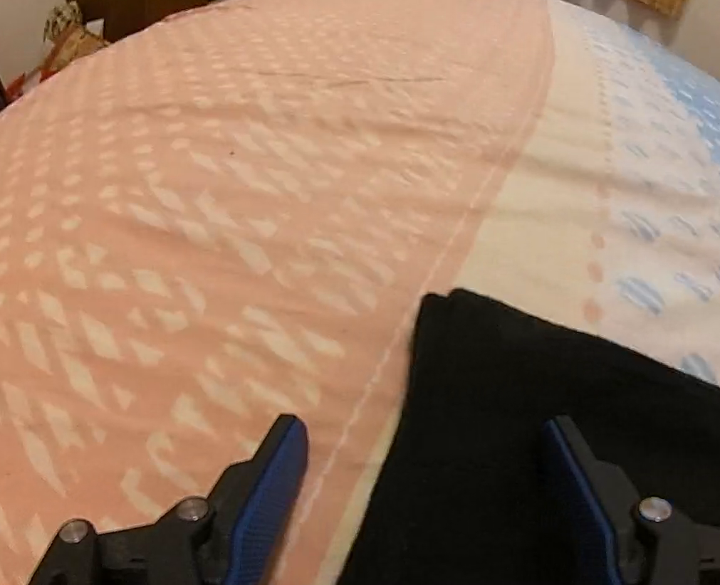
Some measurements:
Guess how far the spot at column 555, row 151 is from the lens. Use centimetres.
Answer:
28.1
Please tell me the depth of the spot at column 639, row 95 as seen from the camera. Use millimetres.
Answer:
456
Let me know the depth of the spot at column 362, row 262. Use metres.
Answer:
0.173
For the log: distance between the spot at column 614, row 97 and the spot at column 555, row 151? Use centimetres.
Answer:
24.9
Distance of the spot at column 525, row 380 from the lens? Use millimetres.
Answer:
137
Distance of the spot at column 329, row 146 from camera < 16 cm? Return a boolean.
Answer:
False
